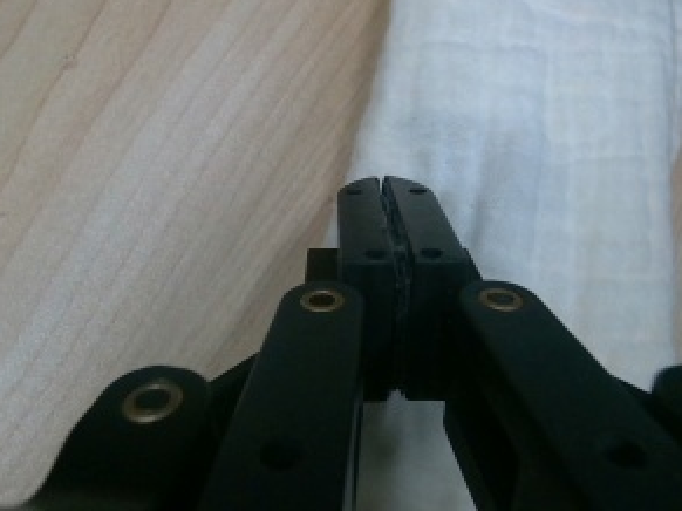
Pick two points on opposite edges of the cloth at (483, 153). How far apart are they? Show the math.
Physical size ≈ 8.1 cm
Edge pixels: (356, 145), (670, 167)
Size in pixels = sqrt((670 - 356)^2 + (167 - 145)^2) = 315 px
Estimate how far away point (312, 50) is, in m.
0.132
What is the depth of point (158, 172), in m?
0.119
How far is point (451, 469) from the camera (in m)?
0.103
